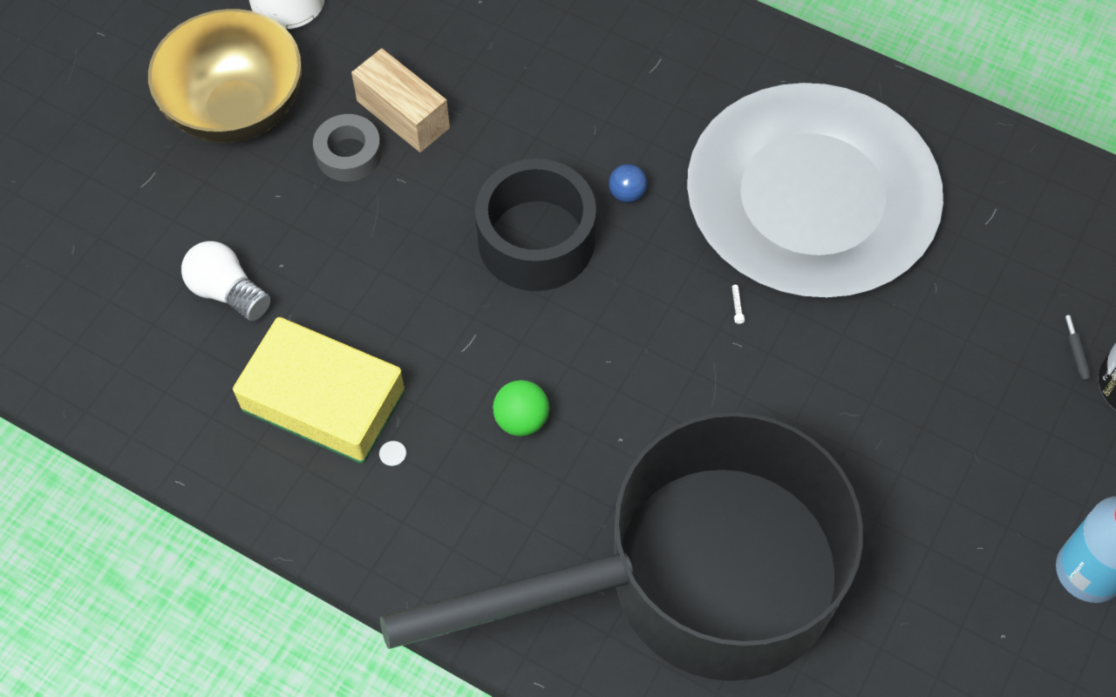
<question>How far off is the pot at (x=704, y=552) from the point at (x=282, y=358) in feet? A rough figure will do.</question>
<answer>1</answer>
<question>Taking depth into account, what's the distance between the point at (x=926, y=558) and the bulb at (x=222, y=279) in feet? A rough figure will do.</question>
<answer>2</answer>
<question>The plug at (x=1078, y=351) is how far from the point at (x=1020, y=90) in feet? A rough figure will do.</question>
<answer>3</answer>
